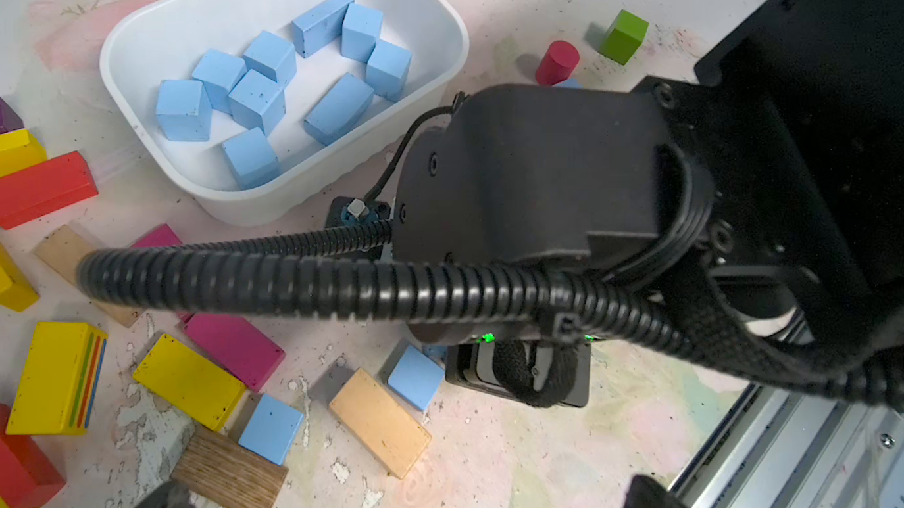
To drag the magenta block @ (233, 351) away from the centre of the photo, which way should it be pulled, left or right?

left

Going from the top of the image toward the bottom, which do you get to later: the magenta block @ (233, 351) or the striped brown block @ (227, 476)?

the striped brown block

A person stands in front of the camera, facing it. Which of their hands, left or right, is farther from the magenta block @ (233, 351)?

left

